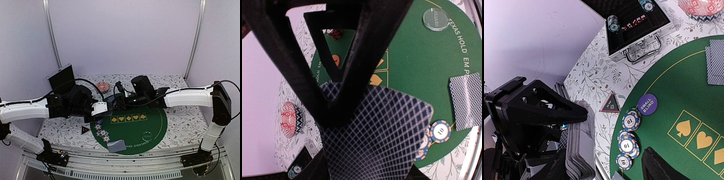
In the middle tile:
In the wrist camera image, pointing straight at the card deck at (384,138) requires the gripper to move up.
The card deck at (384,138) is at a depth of 5.6 cm.
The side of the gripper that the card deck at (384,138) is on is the right.
